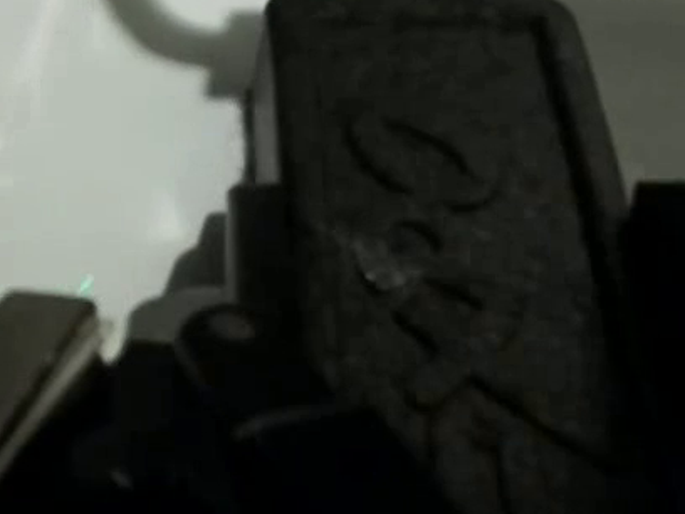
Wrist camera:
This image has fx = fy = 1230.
From the viewpoint of this photo, pixel (380, 304) is 0.16 m away.
The black block near (425, 103) has a depth from the camera of 0.18 m.
Measured from the camera, pixel (301, 51) is 0.18 m away.
From the look of it, pixel (585, 249) is 0.17 m from the camera.
From where the picture was taken, pixel (546, 367) is about 0.15 m away.
Seen from the camera, pixel (428, 456) lies at a depth of 0.15 m.
The photo places pixel (365, 110) at a depth of 0.17 m.
Relative to the camera, pixel (440, 168) sits at a depth of 0.17 m.
